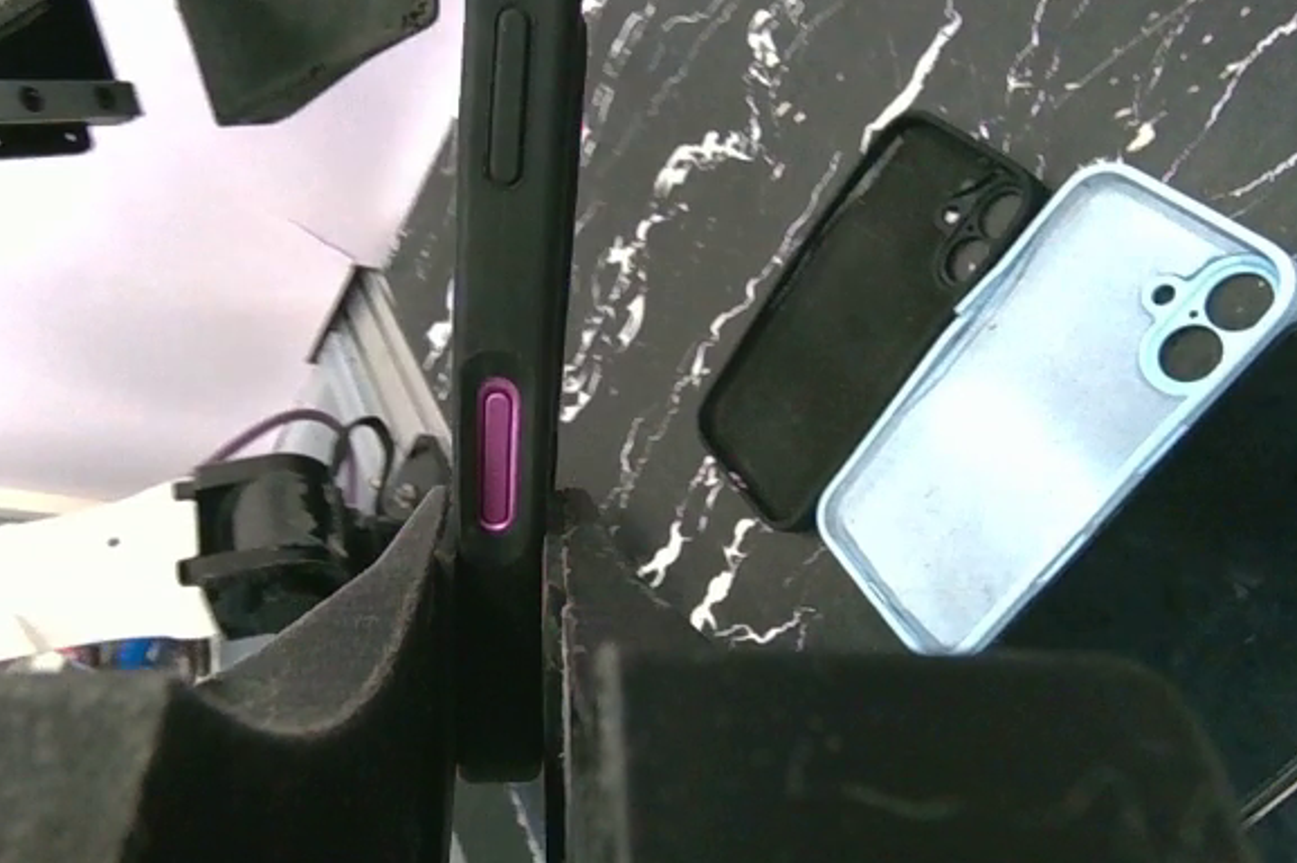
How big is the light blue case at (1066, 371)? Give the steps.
Real size ≈ 15.1 cm
Edge pixels: (862, 587), (1216, 214)
Size in pixels = √((1216 − 862)² + (587 − 214)²) = 514 px
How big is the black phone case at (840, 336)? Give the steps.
Real size ≈ 15.3 cm
Edge pixels: (735, 484), (979, 142)
Size in pixels = √((979 − 735)² + (484 − 142)²) = 420 px
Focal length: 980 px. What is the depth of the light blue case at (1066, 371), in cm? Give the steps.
Depth = focal length × real size / size in pixels = 980 × 15.1 / 514 = 28.8 cm
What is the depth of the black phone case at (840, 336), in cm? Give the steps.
Depth = focal length × real size / size in pixels = 980 × 15.3 / 420 = 35.7 cm
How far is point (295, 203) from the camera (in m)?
0.700
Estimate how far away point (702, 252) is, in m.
0.438
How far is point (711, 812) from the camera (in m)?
0.031
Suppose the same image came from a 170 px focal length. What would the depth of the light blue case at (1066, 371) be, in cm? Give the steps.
Depth = focal length × real size / size in pixels = 170 × 15.1 / 514 = 5.0 cm
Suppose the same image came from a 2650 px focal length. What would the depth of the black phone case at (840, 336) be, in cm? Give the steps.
Depth = focal length × real size / size in pixels = 2650 × 15.3 / 420 = 96.5 cm
